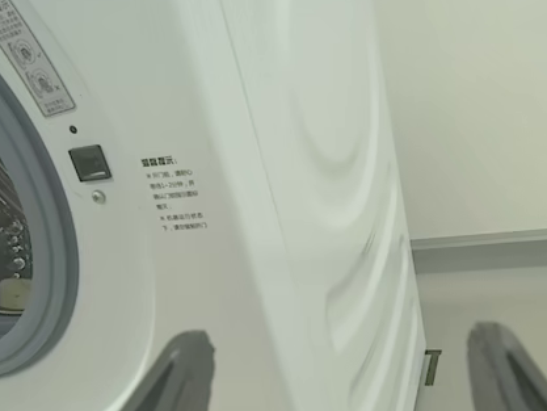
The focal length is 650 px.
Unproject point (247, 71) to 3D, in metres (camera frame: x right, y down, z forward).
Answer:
(-0.014, -0.081, 0.405)

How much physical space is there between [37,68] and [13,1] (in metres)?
0.04

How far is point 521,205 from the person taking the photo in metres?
1.00

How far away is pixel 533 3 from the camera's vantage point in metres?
0.88

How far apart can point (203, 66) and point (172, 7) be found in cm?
3.4

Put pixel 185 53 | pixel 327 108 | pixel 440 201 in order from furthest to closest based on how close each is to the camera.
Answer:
pixel 440 201 > pixel 327 108 > pixel 185 53

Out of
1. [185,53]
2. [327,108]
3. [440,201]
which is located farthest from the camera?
[440,201]

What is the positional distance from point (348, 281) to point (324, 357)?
94mm

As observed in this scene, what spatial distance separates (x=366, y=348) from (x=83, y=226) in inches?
11.38

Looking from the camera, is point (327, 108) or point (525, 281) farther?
point (525, 281)

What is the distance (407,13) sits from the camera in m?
0.93

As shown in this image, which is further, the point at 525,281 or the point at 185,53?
the point at 525,281

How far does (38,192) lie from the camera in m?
0.44

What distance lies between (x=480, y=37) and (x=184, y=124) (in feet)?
2.21

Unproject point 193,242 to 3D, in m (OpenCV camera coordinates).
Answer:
(-0.047, 0.023, 0.399)

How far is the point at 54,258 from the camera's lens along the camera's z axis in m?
0.47

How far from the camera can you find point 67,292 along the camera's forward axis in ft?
1.57

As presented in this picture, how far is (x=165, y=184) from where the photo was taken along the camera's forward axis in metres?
0.39

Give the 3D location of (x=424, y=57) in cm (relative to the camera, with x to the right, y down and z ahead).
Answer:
(22.2, -21.5, 94.4)

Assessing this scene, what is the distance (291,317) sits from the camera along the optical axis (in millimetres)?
439

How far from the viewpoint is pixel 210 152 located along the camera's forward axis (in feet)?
1.21

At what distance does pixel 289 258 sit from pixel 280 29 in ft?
0.51
